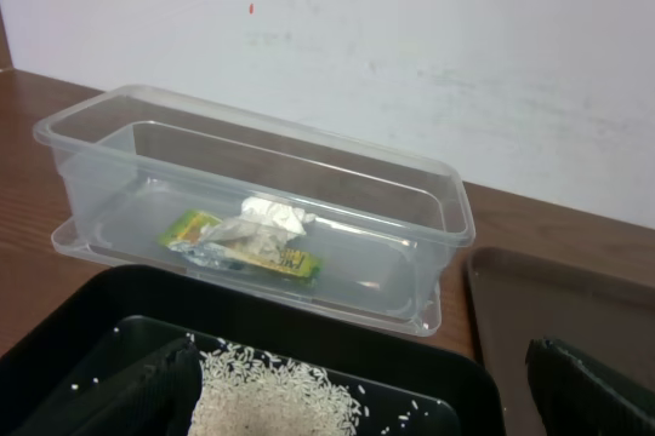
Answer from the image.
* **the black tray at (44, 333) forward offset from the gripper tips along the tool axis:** 93 mm
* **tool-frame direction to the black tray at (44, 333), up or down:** Down
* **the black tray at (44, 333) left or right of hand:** Left
